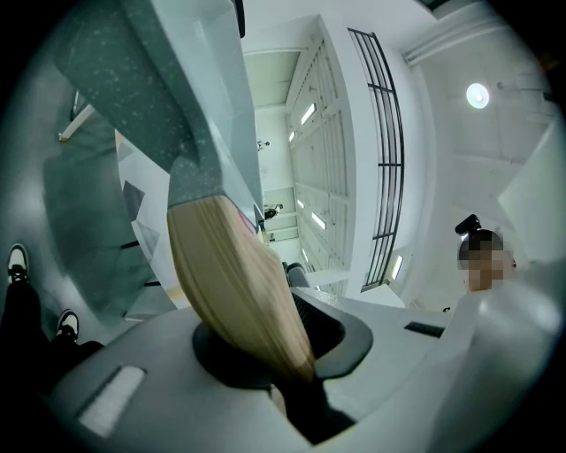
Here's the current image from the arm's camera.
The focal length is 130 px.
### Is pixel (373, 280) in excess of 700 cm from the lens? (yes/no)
No.

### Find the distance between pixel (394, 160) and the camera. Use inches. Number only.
80.0

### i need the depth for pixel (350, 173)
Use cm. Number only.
209.3

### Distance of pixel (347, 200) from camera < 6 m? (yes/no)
Yes.

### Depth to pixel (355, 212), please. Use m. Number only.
2.178

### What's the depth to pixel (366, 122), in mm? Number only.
1613

